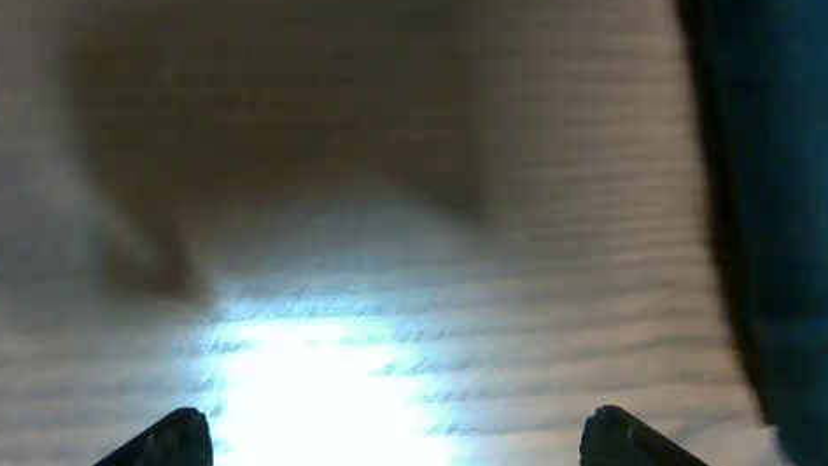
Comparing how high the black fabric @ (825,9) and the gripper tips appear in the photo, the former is higher.
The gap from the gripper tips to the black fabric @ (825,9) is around 0.130 m.
